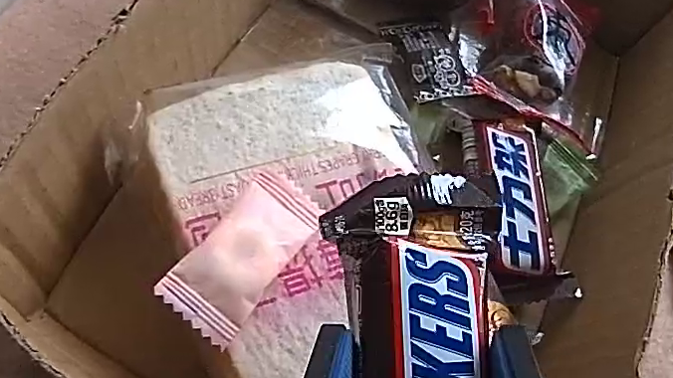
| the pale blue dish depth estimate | Not found |
